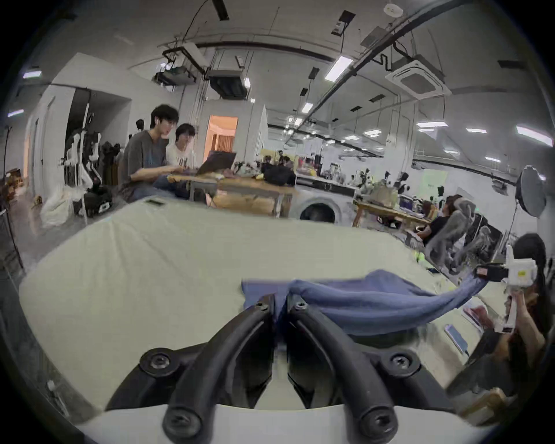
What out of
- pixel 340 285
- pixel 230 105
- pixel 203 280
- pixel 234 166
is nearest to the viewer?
pixel 203 280

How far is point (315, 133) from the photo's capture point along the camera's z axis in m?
7.354

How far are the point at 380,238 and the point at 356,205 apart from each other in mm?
501

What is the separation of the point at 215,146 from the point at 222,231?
19.315 ft

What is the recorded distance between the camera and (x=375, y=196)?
152.5 centimetres

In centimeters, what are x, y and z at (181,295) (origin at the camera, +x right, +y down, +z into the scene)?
(-23.4, 17.8, 33.4)

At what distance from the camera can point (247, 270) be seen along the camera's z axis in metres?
0.494

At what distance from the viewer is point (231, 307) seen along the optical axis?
348mm

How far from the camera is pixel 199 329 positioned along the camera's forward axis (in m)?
0.268

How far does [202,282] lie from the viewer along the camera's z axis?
397mm

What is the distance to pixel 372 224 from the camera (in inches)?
144.10

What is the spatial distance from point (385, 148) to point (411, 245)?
617.3cm

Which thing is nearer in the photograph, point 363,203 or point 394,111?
point 363,203

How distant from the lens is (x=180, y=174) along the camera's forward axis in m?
1.022

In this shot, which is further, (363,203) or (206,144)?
(206,144)

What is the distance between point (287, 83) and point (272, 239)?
26.258ft

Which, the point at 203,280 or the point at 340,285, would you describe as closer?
the point at 203,280

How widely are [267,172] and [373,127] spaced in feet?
25.216

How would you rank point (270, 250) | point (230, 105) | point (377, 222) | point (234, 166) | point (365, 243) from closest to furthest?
point (270, 250) → point (365, 243) → point (234, 166) → point (377, 222) → point (230, 105)

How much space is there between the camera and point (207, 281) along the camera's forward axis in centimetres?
40.5

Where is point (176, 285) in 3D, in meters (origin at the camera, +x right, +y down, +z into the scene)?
(-0.263, 0.163, 0.356)

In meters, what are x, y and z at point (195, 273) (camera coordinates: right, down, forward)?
(-0.233, 0.146, 0.417)

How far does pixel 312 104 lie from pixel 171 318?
23.617ft
